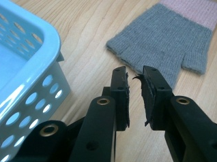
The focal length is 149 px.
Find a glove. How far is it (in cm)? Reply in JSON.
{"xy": [171, 41], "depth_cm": 18.4}
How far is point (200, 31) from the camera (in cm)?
19.3
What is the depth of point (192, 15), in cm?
19.8
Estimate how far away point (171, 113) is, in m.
0.072
